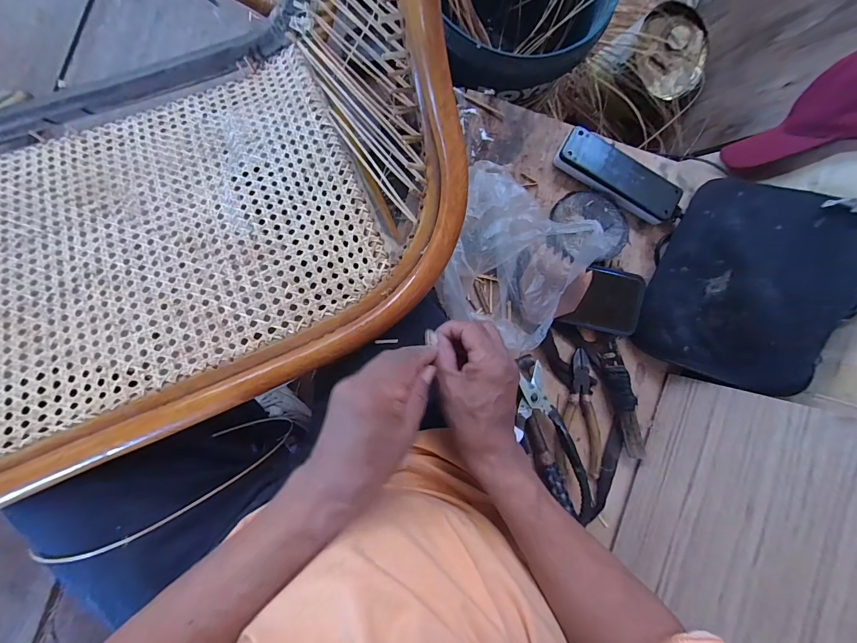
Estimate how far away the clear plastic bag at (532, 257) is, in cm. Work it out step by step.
Edge pixels: (469, 168), (607, 247)
Actual size across the line of sight ≈ 18.6 cm
Apparent size = sqrt((607 - 469)^2 + (247 - 168)^2) = 159 px
Focal length ≈ 370 px
Distance = focal length * actual size / apparent size = 370 * 18.6 / 159 = 43.3 cm
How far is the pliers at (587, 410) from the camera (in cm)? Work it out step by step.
Edge pixels: (580, 347), (592, 480)
Actual size across the line of sight ≈ 17.7 cm
Apparent size = sqrt((592 - 580)^2 + (480 - 347)^2) = 134 px
Distance = focal length * actual size / apparent size = 370 * 17.7 / 134 = 48.9 cm
